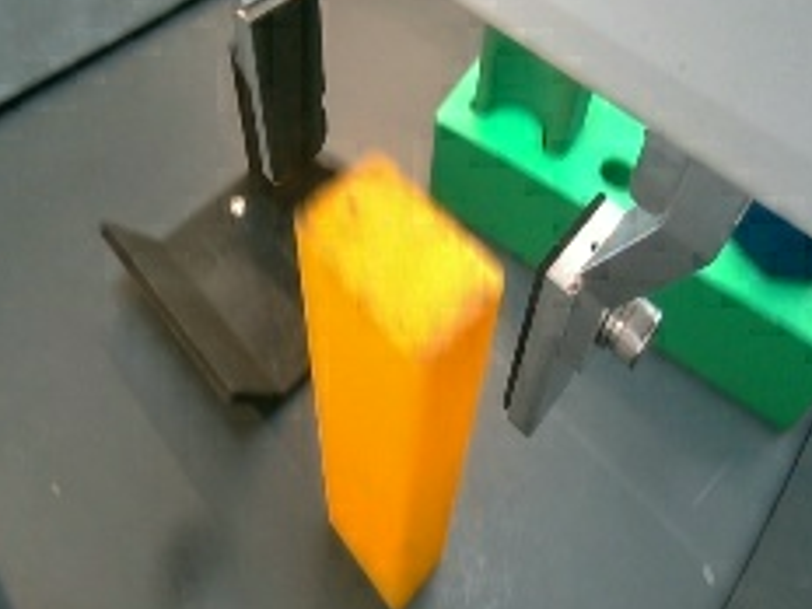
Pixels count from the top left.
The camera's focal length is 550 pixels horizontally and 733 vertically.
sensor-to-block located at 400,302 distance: 134 mm
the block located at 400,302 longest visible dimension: 142 mm
